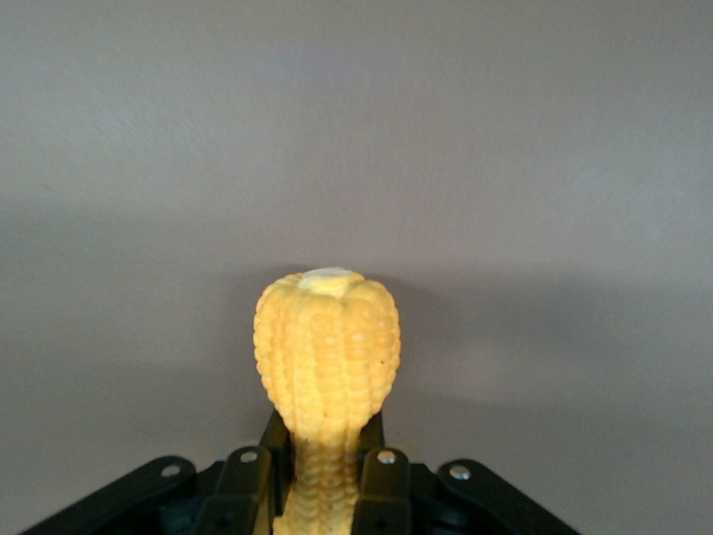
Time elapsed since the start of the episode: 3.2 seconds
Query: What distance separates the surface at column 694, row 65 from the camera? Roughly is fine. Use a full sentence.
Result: The surface at column 694, row 65 lies at roughly 7 in from the camera.
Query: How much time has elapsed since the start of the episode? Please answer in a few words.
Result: 3.2 seconds
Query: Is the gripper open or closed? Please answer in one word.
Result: Closed
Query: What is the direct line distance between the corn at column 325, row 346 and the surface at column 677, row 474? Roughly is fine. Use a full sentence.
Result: The straight-line distance between the corn at column 325, row 346 and the surface at column 677, row 474 is 7 in.
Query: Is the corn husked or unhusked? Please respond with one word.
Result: Husked
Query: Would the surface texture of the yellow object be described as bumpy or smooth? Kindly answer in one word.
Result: Bumpy
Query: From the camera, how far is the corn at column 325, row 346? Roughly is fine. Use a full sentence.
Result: The corn at column 325, row 346 has a depth from the camera of 5 in.
